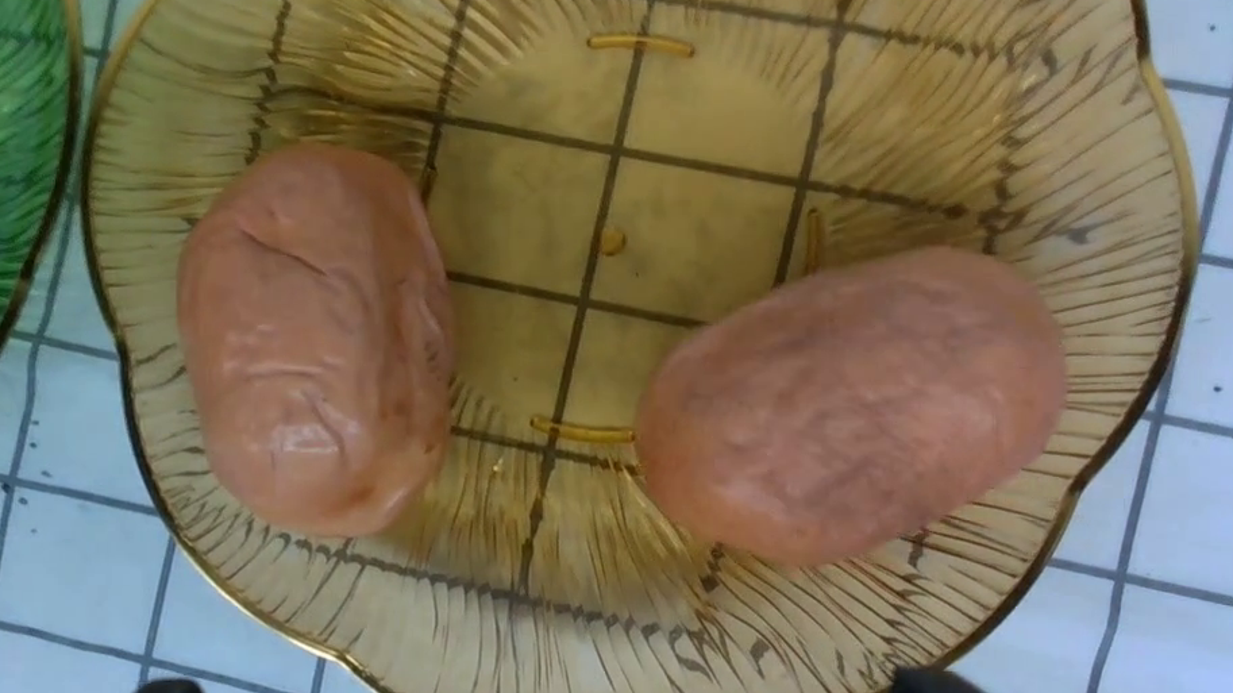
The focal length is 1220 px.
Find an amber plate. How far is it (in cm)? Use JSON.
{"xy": [694, 116], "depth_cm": 32.1}
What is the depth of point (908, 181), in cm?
31.3
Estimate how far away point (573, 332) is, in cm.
32.5
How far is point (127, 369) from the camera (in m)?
0.305
